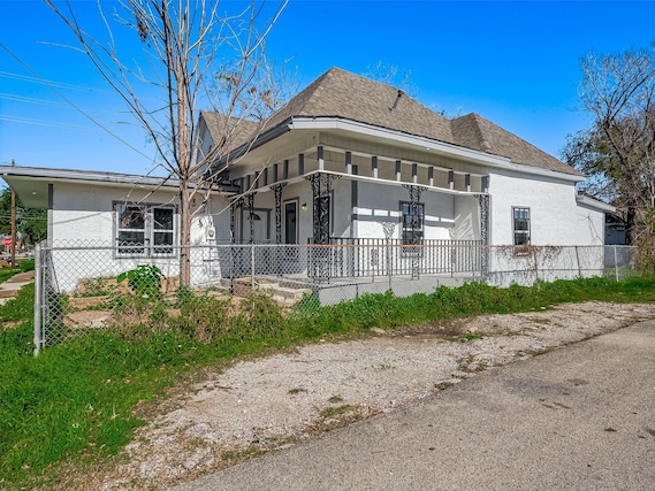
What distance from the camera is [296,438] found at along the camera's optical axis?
302cm

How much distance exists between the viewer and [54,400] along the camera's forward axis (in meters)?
3.50

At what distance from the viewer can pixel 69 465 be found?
2.63 meters

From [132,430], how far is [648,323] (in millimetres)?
8913

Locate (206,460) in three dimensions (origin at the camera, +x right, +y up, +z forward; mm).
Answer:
(-850, -1511, 2695)

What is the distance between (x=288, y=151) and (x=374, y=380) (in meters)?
7.62

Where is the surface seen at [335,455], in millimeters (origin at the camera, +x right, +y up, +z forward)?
(56, -1496, 2744)

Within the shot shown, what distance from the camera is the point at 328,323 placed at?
6.89 meters

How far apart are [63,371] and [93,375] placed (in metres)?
0.31

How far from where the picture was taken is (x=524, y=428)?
315 cm

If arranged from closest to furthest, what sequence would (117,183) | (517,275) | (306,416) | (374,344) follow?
(306,416) < (374,344) < (117,183) < (517,275)

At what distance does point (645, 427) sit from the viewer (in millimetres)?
3159

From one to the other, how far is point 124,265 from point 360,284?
708 cm

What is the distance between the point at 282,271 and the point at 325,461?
8.53 meters

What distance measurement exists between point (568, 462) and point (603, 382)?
2.12 meters

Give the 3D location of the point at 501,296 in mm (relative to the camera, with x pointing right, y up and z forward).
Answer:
(4196, -1222, 9414)

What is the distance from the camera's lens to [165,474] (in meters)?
2.53

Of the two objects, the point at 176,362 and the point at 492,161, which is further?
the point at 492,161

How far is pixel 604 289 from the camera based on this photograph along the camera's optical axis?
12.1 meters

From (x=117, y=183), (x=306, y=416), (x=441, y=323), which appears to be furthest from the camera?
(x=117, y=183)

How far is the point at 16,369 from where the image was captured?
13.7ft

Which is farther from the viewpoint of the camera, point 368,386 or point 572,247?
point 572,247

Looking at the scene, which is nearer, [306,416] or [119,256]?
[306,416]
